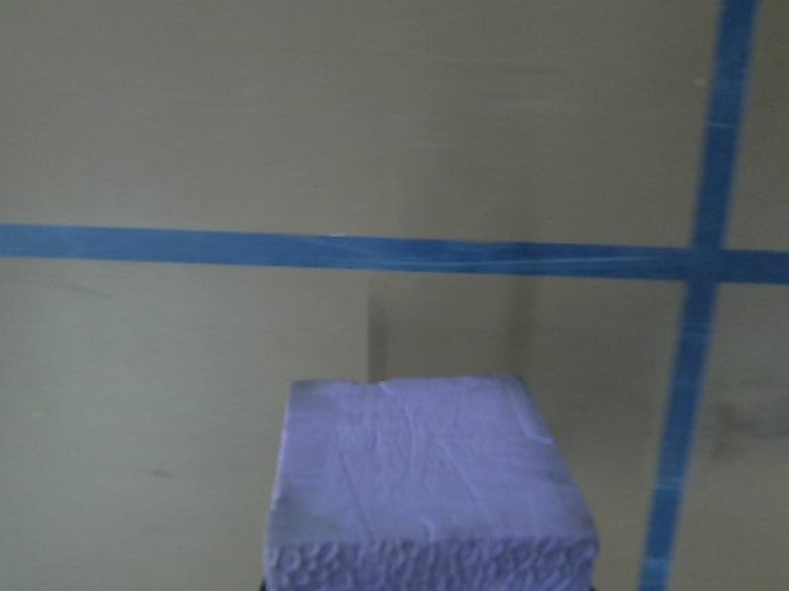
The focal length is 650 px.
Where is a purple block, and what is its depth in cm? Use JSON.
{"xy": [435, 542], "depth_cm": 10.5}
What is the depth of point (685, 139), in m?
0.197
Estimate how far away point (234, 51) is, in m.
0.193
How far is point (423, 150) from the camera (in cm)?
19.9
